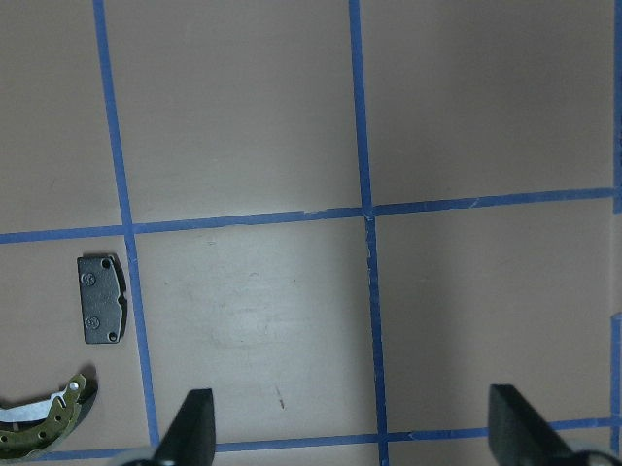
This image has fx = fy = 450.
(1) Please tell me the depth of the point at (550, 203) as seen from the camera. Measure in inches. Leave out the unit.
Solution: 17.3
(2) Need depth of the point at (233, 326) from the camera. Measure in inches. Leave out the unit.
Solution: 18.2
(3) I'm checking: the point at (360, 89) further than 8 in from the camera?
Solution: Yes
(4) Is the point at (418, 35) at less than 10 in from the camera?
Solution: No
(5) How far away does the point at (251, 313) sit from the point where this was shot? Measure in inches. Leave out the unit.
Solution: 18.1
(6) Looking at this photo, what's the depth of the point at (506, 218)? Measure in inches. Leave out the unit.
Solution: 17.4
